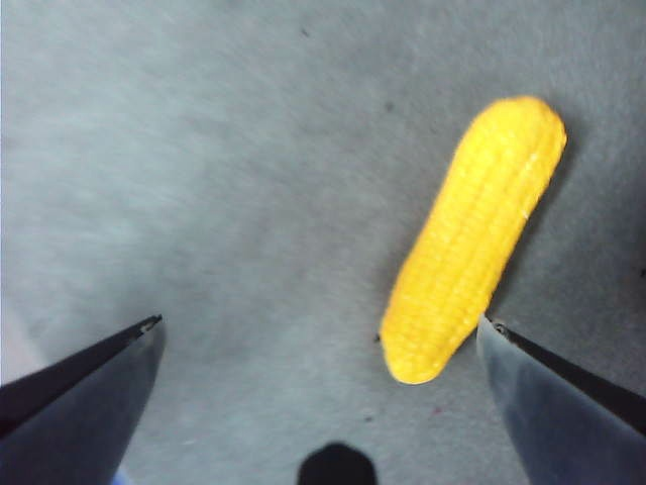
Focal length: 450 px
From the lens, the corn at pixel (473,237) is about 18.6 centimeters away.
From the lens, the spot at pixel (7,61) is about 32.9 centimeters away.
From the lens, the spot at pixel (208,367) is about 24.8 centimeters away.
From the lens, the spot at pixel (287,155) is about 25.4 centimeters away.
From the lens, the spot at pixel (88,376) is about 9.0 centimeters away.
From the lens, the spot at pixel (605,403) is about 8.7 centimeters away.
